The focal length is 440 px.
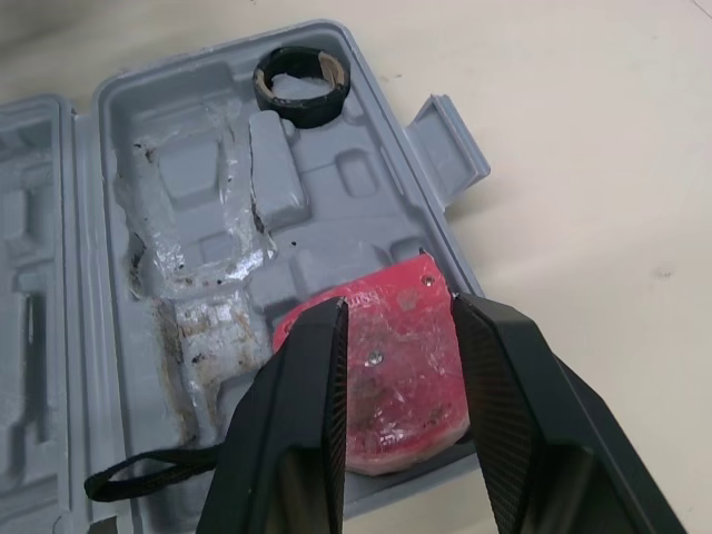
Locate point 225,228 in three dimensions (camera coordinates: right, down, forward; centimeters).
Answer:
(-5.5, -1.6, 17.7)

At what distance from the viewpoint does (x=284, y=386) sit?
66 mm

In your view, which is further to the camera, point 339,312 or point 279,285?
point 279,285

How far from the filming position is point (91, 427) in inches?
5.26

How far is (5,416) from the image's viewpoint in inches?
5.35

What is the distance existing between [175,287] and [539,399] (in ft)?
0.47

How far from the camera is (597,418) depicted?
6.1 centimetres

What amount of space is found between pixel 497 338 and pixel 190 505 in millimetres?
110

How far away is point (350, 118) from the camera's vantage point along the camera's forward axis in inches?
7.58

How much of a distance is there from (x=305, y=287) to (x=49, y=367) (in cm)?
9.1

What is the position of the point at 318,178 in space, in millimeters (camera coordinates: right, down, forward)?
(-18, -37, 183)

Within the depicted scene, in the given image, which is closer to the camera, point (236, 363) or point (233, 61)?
point (236, 363)

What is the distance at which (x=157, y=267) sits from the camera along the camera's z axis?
171 millimetres

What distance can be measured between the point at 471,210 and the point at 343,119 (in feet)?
0.23

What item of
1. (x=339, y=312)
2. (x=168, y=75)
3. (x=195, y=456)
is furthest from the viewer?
(x=168, y=75)

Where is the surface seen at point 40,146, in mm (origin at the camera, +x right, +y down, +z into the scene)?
(-148, -56, 199)

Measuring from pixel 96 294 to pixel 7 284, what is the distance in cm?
4.3

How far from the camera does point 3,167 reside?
0.20m

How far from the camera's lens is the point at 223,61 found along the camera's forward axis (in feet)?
0.67

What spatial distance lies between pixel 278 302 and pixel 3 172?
0.15 m

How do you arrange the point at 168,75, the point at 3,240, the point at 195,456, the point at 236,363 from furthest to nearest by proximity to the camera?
1. the point at 168,75
2. the point at 3,240
3. the point at 236,363
4. the point at 195,456

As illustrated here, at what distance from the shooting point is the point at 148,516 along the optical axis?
12.3 cm

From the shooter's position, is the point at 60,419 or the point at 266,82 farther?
the point at 266,82
